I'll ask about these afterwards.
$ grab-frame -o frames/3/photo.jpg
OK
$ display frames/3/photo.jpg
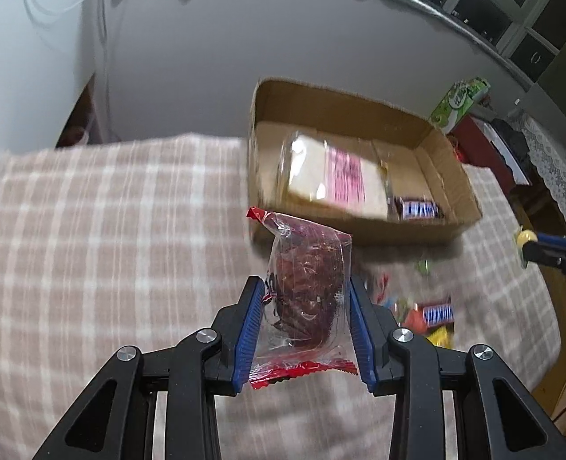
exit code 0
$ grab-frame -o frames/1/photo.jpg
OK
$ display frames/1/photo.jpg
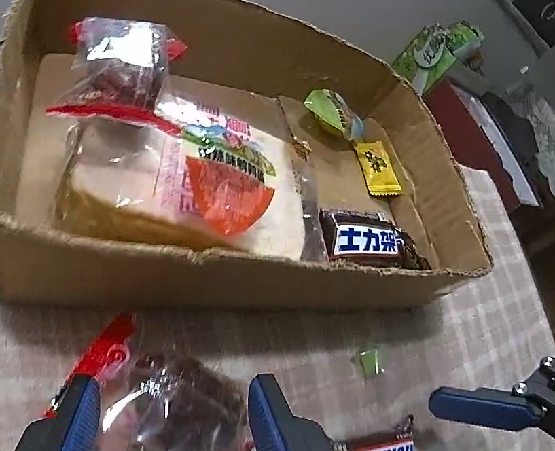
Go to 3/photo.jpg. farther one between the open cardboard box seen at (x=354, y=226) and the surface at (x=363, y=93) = the surface at (x=363, y=93)
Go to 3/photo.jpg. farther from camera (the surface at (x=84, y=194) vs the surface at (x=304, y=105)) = the surface at (x=304, y=105)
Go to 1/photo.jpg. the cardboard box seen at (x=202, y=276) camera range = 13.3 cm
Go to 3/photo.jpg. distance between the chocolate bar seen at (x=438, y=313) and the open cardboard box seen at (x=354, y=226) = 12.4 cm
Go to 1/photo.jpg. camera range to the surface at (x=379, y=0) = 71.5 cm
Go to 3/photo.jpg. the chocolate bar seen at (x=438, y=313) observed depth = 22.4 cm
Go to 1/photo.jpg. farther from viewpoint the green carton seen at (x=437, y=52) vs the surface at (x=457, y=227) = the green carton seen at (x=437, y=52)
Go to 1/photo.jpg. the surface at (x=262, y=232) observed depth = 17.0 cm
